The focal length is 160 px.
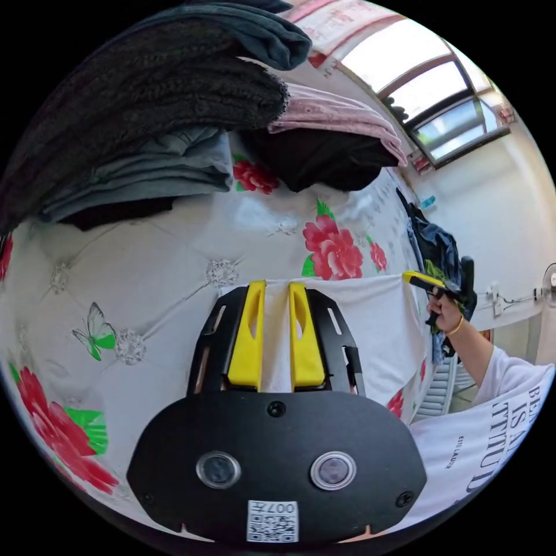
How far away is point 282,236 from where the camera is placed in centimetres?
22.4

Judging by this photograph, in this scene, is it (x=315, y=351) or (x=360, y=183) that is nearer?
(x=315, y=351)

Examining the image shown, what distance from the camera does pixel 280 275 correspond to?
8.10 inches

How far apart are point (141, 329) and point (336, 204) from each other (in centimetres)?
39.6

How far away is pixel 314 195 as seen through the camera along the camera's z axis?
0.291 m

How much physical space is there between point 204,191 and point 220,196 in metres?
0.037

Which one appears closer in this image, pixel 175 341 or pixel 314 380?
pixel 314 380

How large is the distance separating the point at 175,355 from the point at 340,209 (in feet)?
1.254

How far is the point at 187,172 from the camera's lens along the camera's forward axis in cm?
13.8

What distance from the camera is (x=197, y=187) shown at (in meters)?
0.149

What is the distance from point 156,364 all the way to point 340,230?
353 mm

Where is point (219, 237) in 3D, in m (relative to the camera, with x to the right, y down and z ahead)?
(-0.070, -0.052, 0.177)

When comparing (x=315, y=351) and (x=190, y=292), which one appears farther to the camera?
(x=190, y=292)

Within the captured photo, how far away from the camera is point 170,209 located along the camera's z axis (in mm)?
153

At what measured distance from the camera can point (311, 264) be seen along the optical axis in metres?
0.237

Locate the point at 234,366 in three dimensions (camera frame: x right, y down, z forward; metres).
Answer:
(-0.020, 0.037, 0.064)

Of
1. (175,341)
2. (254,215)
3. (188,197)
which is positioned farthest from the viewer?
(254,215)

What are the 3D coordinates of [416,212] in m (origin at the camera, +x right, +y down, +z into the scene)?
(0.949, -0.484, 0.834)

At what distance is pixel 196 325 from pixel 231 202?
158 mm

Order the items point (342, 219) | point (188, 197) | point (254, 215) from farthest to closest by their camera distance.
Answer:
point (342, 219), point (254, 215), point (188, 197)

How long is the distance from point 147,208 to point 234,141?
0.217m

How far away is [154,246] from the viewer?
13.8cm

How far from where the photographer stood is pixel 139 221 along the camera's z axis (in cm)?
13.2
